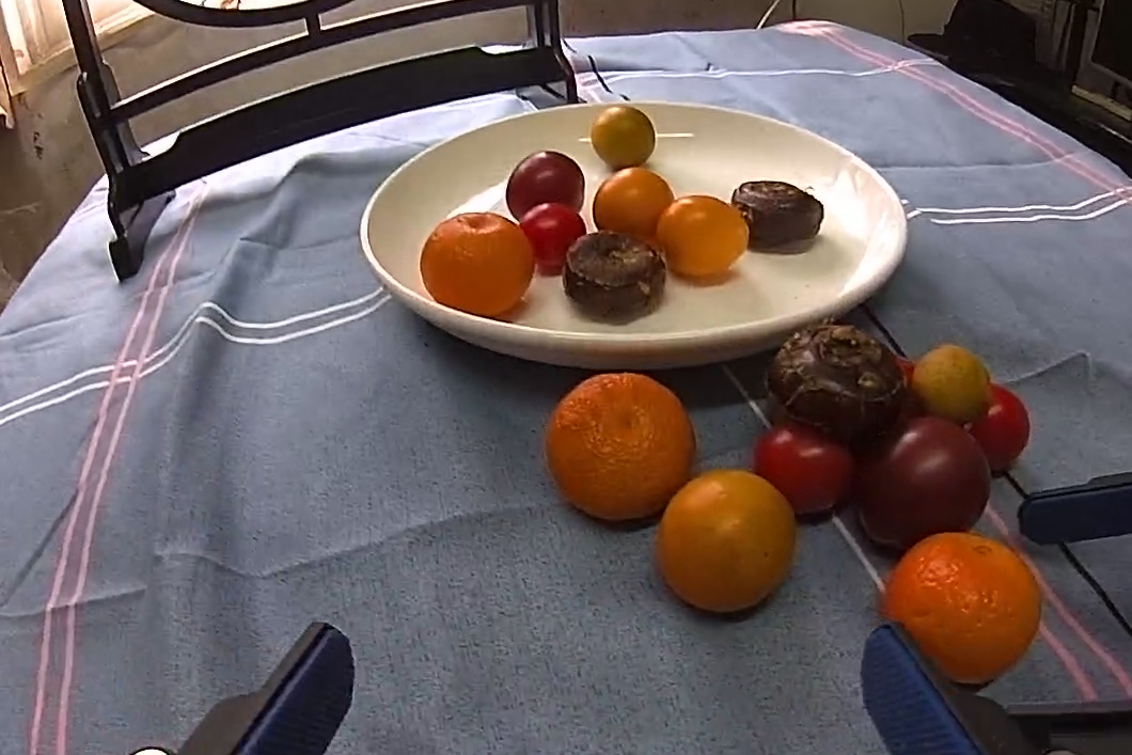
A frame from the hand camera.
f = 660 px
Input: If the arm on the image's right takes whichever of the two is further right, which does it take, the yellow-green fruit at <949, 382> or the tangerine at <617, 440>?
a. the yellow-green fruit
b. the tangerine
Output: a. the yellow-green fruit
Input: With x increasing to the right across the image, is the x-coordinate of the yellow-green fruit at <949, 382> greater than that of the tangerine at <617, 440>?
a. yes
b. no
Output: a. yes
